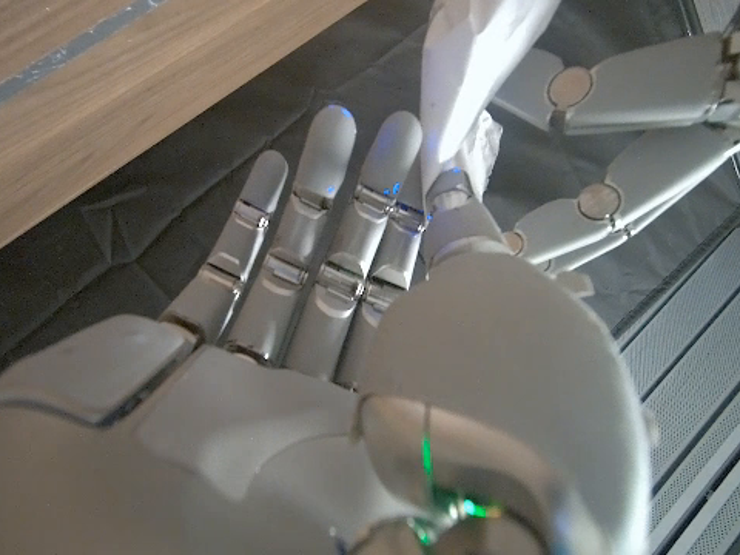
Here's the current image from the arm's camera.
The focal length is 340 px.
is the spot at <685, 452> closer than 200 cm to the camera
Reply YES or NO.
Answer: YES
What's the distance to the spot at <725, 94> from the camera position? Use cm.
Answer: 12.2
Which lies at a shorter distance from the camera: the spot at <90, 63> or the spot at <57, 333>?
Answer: spot at <90, 63>
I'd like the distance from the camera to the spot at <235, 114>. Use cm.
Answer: 53.6
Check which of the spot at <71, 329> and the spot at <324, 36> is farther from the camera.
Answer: spot at <324, 36>
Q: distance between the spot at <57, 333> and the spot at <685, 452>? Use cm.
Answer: 178.3
